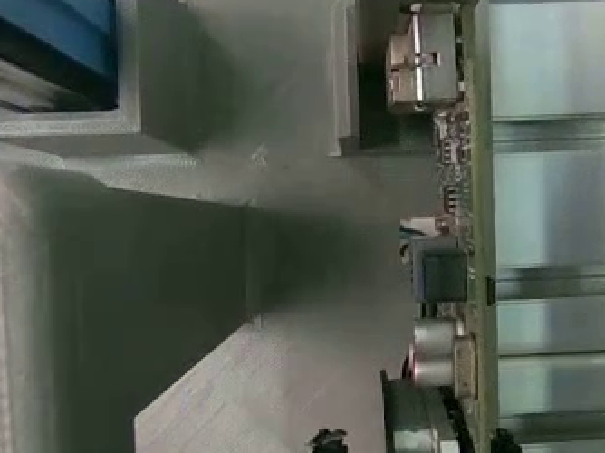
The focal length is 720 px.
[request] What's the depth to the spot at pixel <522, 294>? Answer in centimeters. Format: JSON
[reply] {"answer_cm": 18.8}
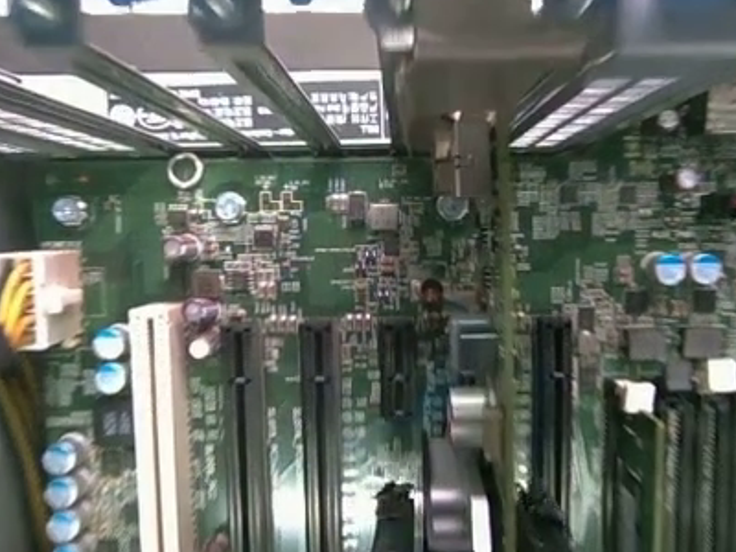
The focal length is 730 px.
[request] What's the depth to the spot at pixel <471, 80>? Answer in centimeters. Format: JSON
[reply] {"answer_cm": 10.0}
